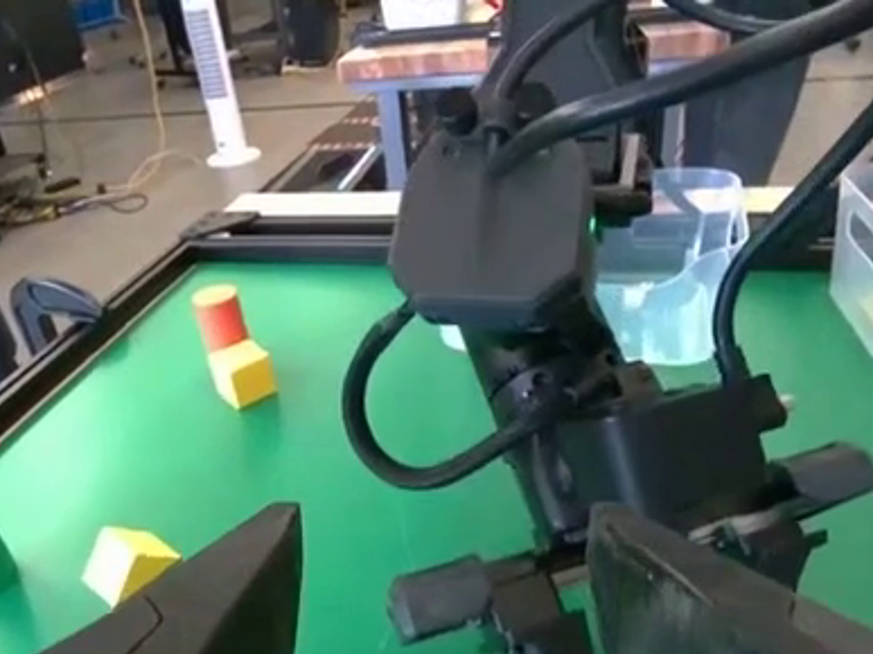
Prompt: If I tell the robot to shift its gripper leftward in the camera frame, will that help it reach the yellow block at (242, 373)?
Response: yes

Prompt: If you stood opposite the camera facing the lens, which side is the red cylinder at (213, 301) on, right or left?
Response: right

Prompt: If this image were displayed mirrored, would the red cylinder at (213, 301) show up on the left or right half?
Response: right

